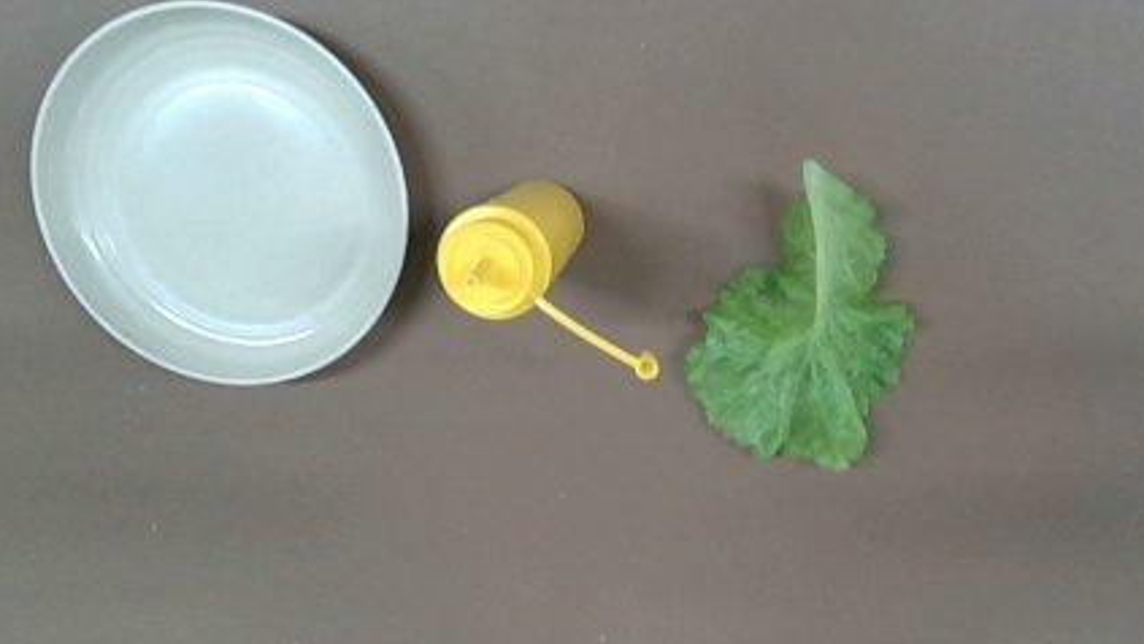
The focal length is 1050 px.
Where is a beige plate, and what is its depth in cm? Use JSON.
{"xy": [217, 190], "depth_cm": 56.2}
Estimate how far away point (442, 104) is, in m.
0.551
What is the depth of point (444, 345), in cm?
59.0
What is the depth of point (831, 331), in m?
0.561
